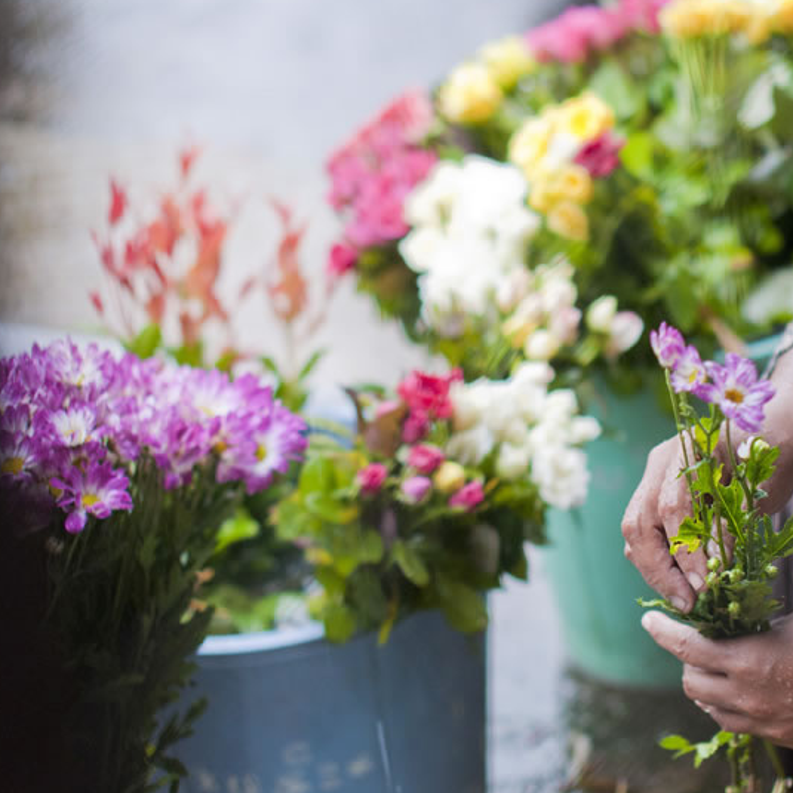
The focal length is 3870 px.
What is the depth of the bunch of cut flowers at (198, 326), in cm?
272.9
